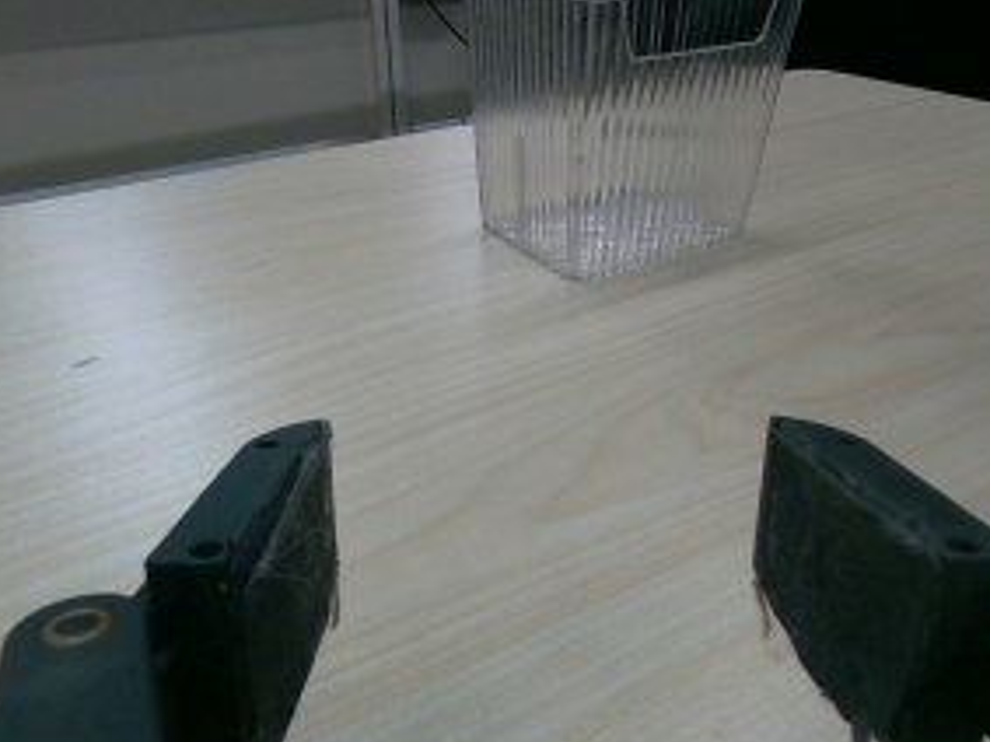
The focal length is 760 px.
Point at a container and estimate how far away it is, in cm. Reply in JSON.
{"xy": [634, 131], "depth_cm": 28.0}
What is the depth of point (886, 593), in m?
0.073
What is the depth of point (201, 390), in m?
0.248
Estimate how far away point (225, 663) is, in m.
0.068
